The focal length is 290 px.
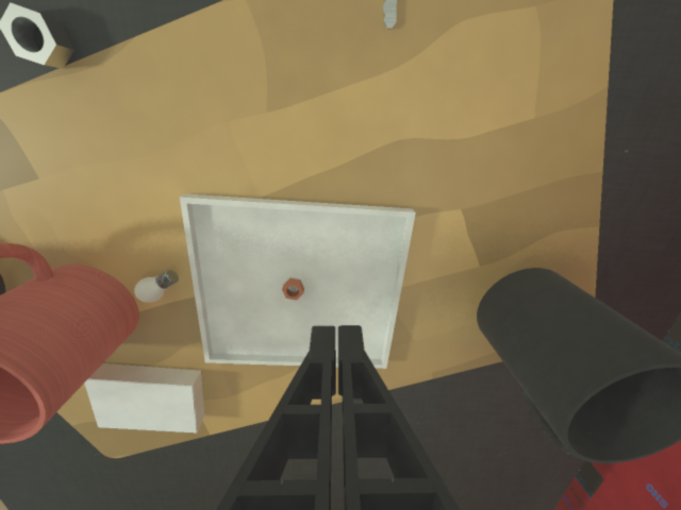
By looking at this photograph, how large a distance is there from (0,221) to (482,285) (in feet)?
1.30

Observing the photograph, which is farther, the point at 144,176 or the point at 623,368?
the point at 144,176

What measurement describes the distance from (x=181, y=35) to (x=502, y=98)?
0.698 feet

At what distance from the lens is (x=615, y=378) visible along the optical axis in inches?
6.12

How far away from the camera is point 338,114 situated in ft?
0.65

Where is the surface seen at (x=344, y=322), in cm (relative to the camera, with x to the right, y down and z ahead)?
(0.3, 6.3, 26.8)

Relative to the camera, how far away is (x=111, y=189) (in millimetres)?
215

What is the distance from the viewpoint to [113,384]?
0.27 metres

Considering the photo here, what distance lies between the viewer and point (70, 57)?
0.18 metres

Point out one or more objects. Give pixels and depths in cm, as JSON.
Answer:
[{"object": "tray", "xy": [280, 249], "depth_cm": 23.6}, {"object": "box", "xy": [147, 397], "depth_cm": 27.6}, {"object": "mug", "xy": [580, 361], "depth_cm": 17.2}, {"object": "bulb", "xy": [154, 286], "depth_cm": 23.1}, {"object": "nut", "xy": [291, 293], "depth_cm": 24.9}]

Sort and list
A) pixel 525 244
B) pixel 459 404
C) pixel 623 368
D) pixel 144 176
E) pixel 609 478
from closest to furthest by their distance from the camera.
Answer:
pixel 623 368, pixel 144 176, pixel 525 244, pixel 459 404, pixel 609 478

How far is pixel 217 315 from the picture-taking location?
10.25 inches

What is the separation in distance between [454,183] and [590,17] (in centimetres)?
12.4

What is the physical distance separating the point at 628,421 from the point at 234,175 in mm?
330

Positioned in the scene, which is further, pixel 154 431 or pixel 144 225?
pixel 154 431

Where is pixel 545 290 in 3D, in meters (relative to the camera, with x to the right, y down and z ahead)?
(0.159, 0.028, 0.223)

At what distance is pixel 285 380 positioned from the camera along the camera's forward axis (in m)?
0.30

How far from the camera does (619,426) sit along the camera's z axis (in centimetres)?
20.2
